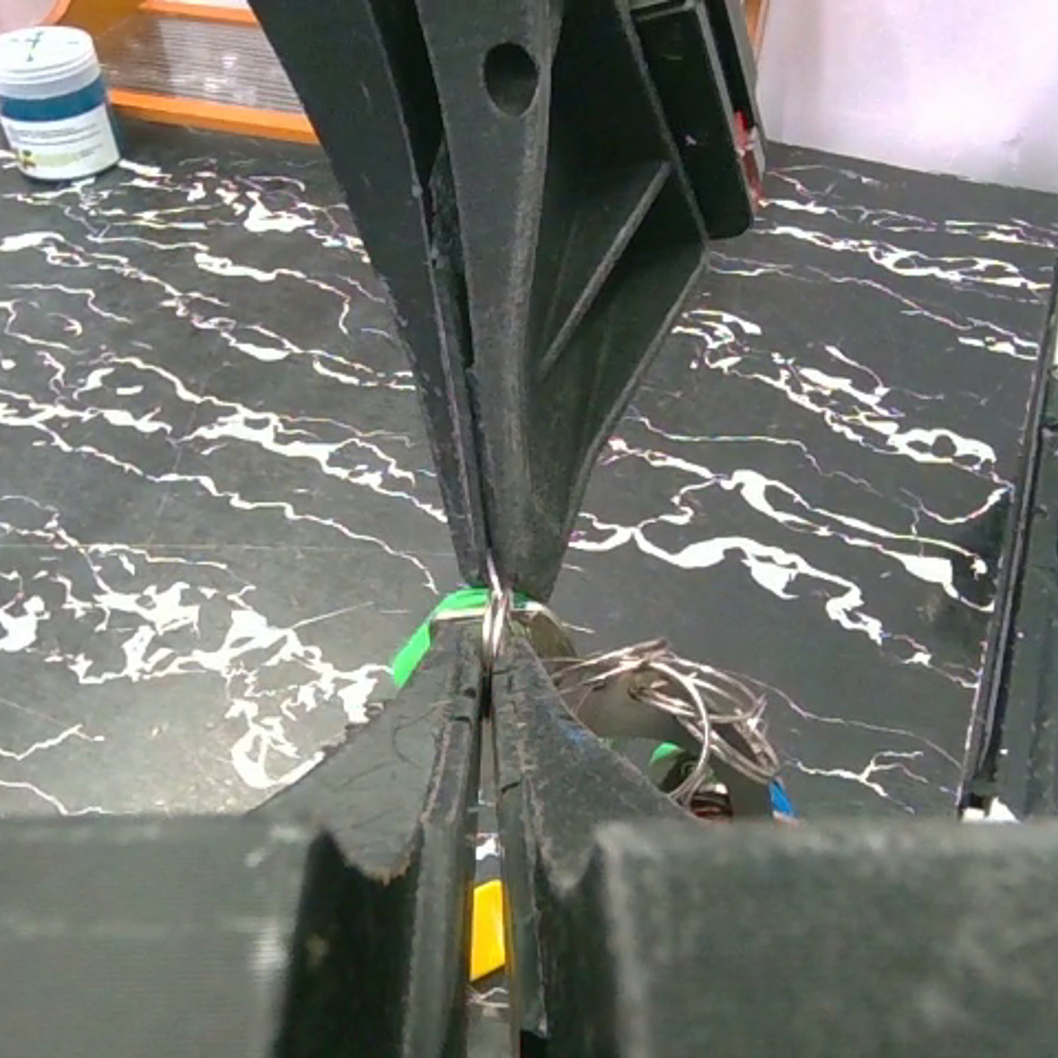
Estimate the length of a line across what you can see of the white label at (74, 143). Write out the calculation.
Real size ≈ 5.8 cm
Opposite edges: (17, 150), (116, 139)
Size in the image = √((116 − 17)² + (150 − 139)²) = 100 px
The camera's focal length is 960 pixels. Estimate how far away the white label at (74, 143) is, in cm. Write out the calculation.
Distance = focal length × real size / size in the image = 960 × 5.8 / 100 = 55.7 cm
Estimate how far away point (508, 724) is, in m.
0.10
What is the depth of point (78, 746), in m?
0.31
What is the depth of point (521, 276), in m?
0.14
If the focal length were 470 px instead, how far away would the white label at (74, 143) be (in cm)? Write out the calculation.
Distance = focal length × real size / size in the image = 470 × 5.8 / 100 = 27.3 cm
